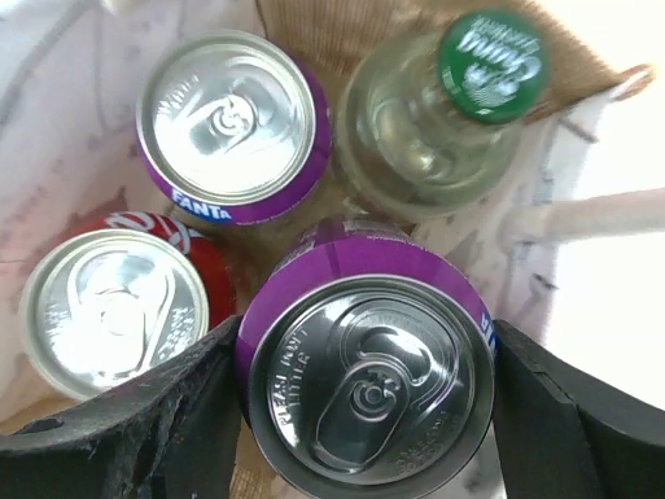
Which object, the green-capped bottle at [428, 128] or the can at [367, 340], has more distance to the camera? The green-capped bottle
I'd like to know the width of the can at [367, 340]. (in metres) Around 0.061 m
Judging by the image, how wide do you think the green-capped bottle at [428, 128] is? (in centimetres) Around 5.7 cm
